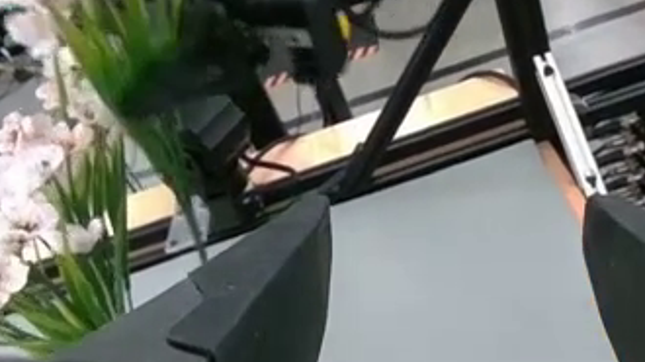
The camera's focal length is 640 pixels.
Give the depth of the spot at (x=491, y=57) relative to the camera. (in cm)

Estimated at 249.8 cm.

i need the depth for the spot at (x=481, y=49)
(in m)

About 2.563 m.

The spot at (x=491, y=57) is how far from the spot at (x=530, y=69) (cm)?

About 196.1 cm apart.

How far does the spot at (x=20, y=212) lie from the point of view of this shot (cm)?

Maybe 35.0 cm.

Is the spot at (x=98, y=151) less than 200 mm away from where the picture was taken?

Nope

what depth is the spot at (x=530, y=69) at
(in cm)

I'd estimate 63.5 cm.

